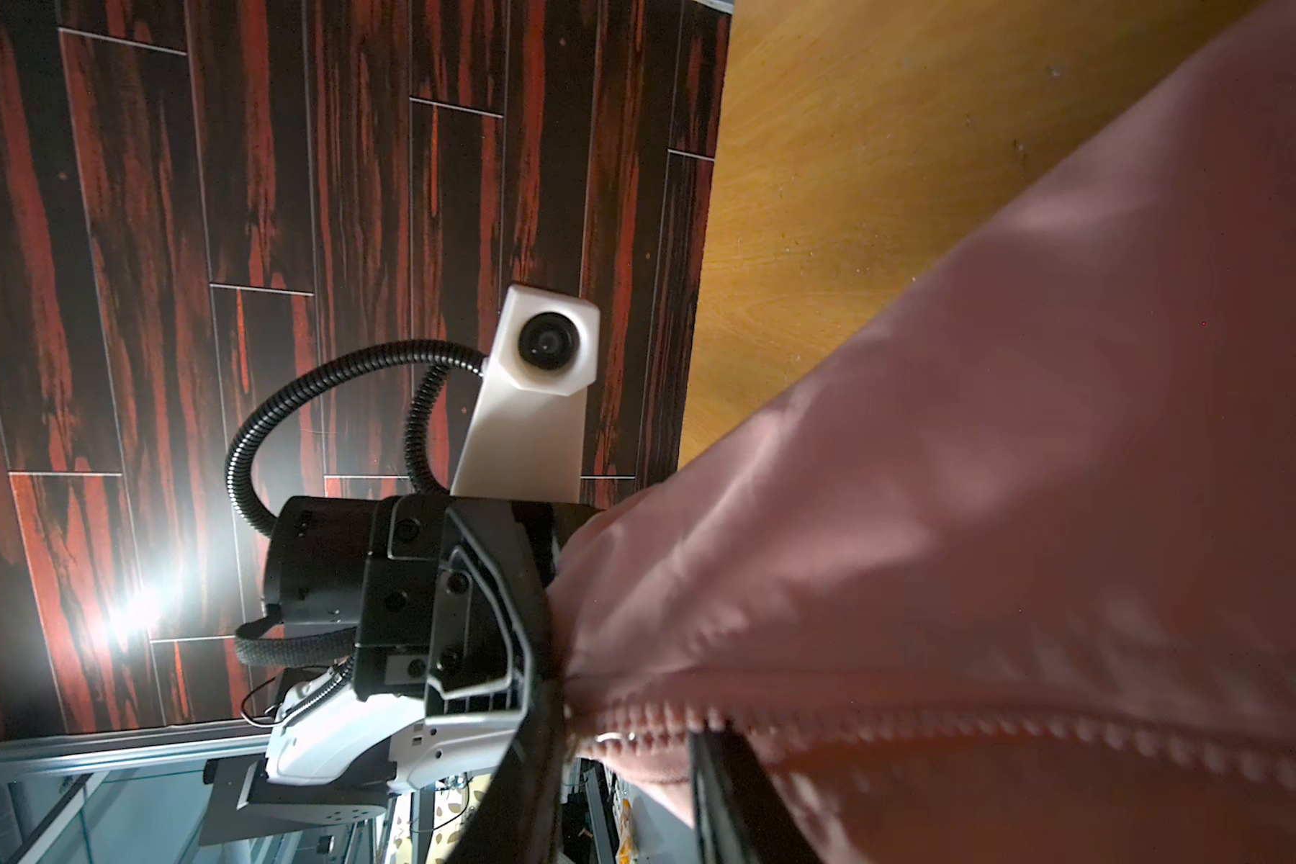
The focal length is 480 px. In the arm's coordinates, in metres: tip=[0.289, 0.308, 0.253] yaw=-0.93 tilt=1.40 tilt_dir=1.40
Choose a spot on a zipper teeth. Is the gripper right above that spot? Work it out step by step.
Zipper teeth: pixel (659, 727)
Spot straight below the gripper: (611, 701)
Offset right in the picture ≈ 0.009 m
Offset up in the picture ≈ -0.003 m
Picture right, in the arm's axes = (cos(yaw), sin(yaw)) = (cos(-0.93), sin(-0.93)) = (0.598, -0.802)
Picture up, in the arm's axes = (-sin(yaw), cos(yaw)) = (0.802, 0.598)
Move = offset right * picture right + offset up * picture up = 0.009 * (0.598, -0.802) + (-0.003) * (0.802, 0.598) = (0.003, -0.009) m
Target = tip + move = (0.289, 0.308) + (0.003, -0.009) = (0.292, 0.299) m
Distance to move = sqrt(0.003^2 + (-0.009)^2) = 0.009 m
Lined up (within 0.02 m)? 0.009 < 0.02, so yes
